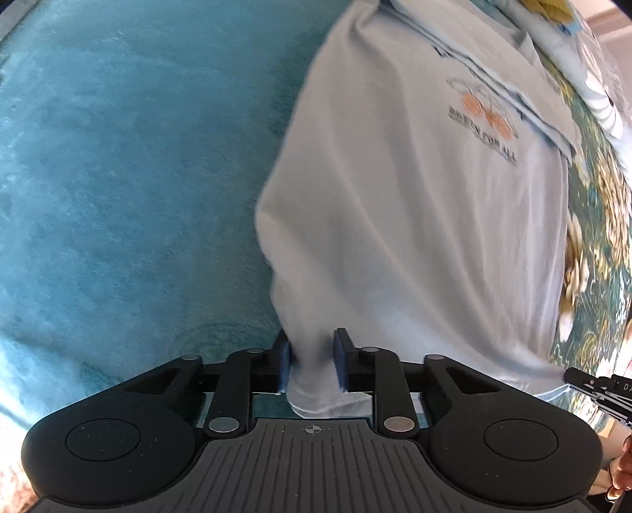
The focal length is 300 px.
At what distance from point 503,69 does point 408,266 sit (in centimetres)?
27.8

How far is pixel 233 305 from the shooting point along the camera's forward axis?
15.7 cm

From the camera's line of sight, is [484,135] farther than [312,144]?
Yes

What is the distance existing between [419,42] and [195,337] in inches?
11.20

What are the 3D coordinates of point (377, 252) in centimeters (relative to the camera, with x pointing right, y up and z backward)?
(3.5, 1.0, -16.0)

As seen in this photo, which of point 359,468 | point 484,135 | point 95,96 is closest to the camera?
point 359,468

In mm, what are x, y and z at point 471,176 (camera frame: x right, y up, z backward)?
(121, 72, -195)

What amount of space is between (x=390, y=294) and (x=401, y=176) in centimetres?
7.5

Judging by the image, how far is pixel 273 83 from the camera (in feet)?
0.52

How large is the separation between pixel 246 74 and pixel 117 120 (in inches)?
3.36

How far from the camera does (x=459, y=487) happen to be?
0.04 meters

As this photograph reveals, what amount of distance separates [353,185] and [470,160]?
113 mm

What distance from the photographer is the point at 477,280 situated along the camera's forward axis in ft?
0.63

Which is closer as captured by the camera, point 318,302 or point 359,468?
point 359,468

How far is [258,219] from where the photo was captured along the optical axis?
0.15 meters

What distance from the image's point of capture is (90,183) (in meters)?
0.13

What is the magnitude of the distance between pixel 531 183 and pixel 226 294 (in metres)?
0.30

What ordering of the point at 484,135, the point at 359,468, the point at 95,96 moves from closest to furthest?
the point at 359,468
the point at 95,96
the point at 484,135

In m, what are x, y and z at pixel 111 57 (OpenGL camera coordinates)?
(-0.136, 0.144, -0.123)

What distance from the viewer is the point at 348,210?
0.16 meters

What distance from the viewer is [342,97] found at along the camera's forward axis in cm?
16.3

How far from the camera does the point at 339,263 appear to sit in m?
0.16
